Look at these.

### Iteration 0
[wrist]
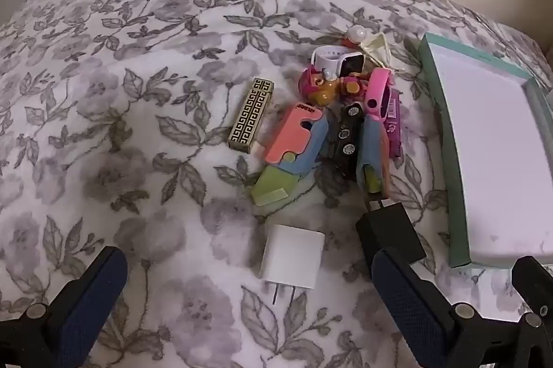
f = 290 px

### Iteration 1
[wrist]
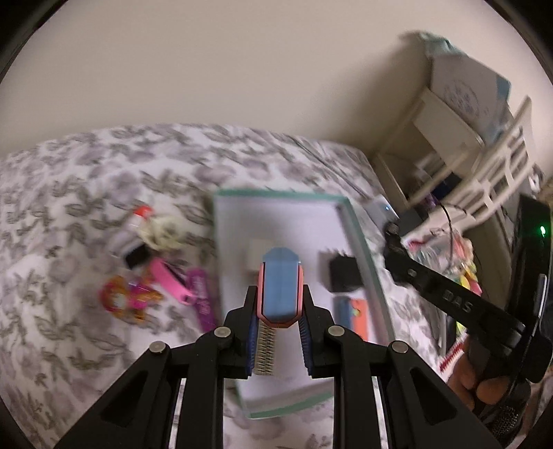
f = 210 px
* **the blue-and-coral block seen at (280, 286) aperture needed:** 2 centimeters
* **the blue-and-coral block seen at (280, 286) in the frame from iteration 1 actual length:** 4 centimeters
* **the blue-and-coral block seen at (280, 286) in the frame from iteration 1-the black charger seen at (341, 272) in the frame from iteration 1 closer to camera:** the blue-and-coral block
